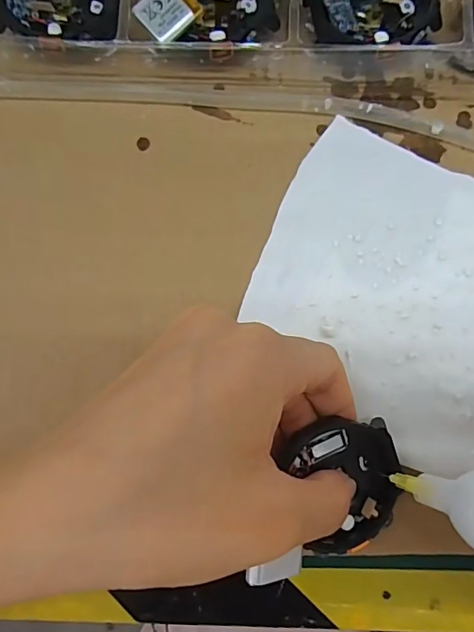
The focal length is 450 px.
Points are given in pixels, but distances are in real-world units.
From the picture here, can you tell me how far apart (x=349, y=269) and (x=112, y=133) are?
12.1 cm

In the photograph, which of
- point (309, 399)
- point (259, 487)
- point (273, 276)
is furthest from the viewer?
point (273, 276)

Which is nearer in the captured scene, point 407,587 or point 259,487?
point 259,487

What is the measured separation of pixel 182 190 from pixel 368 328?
100 mm

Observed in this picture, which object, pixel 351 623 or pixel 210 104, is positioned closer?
pixel 351 623

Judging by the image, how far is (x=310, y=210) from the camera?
197 millimetres

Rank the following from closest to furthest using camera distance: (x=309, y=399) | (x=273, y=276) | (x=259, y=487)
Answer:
(x=259, y=487)
(x=309, y=399)
(x=273, y=276)

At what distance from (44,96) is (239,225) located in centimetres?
10.6

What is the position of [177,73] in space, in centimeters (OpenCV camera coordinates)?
(-2.7, -10.8, 20.8)

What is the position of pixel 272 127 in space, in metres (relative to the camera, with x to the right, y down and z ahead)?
(0.016, -0.083, 0.206)

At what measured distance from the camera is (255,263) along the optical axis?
0.632ft

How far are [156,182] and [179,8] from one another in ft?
0.224

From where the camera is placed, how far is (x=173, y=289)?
191 mm

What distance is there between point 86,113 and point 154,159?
0.124 feet

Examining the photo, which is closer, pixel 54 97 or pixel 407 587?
pixel 407 587

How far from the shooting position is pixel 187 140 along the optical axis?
0.670 ft

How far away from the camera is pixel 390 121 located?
0.663ft

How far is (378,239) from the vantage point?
0.194 metres

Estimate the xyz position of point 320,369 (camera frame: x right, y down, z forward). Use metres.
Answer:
(0.027, 0.017, 0.141)

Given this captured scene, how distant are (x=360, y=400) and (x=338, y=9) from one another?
0.164m

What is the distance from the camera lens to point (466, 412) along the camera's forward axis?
177 mm

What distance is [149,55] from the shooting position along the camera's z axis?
20.8 centimetres

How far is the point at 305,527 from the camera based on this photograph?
0.118m
